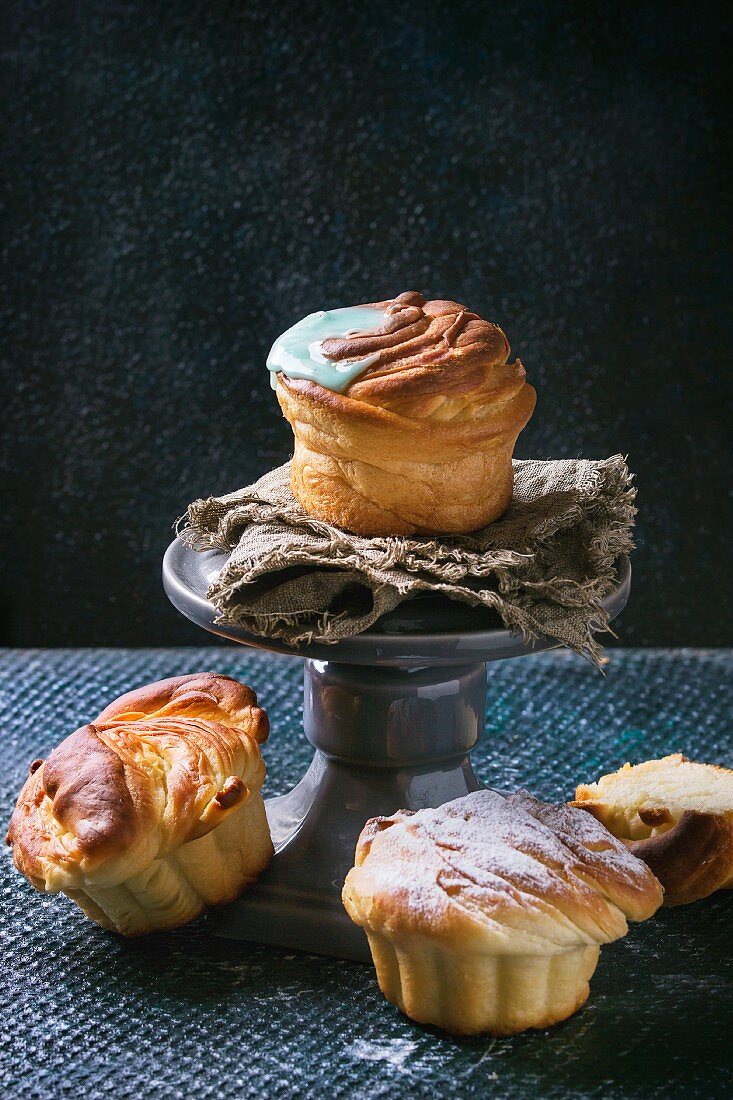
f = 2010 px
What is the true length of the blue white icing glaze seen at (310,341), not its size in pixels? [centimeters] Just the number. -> 4.9
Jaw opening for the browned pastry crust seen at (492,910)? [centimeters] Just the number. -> 10.7
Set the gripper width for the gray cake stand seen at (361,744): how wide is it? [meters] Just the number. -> 0.154
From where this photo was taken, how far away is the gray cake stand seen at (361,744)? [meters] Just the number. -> 0.808
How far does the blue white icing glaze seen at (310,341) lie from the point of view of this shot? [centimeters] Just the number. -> 76.7
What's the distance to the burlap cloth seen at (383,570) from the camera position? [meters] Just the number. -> 0.725
